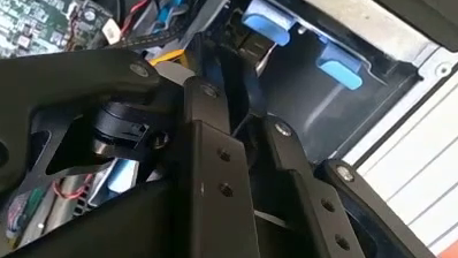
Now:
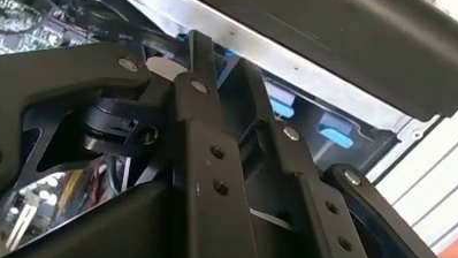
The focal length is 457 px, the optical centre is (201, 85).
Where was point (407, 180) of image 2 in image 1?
[411, 167]
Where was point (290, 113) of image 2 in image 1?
[286, 40]
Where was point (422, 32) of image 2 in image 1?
out of view
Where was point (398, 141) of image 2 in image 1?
[420, 78]
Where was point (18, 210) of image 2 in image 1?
out of view
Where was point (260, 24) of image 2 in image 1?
out of view
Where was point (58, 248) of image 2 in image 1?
on the gripper
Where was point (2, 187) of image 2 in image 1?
on the gripper
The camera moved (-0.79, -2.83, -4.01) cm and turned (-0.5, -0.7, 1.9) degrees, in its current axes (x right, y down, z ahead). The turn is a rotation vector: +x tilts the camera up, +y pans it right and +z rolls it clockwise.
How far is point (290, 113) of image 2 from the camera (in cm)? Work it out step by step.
In image 1: (286, 40)
Lens distortion: small
Corrected for the turn = (286, 40) rotated by (0.5, 0.7, -1.9) degrees = (290, 33)
Shift in y = 33 - 113 = -80 px
Pixels from centre = 33 - 85 = -52 px
Depth = (focal length × move down - pixels from centre × move ahead) / shift = (457 × (-2.83) - (-52) × (-4.01)) / (-80) = (-1293.31 - 208.52) / (-80) = -1501.83 / (-80) = 18.8 cm
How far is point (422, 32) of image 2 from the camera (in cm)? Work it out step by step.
In image 1: out of view, so can't triangulate
Depth by eye ≈ 16.4 cm
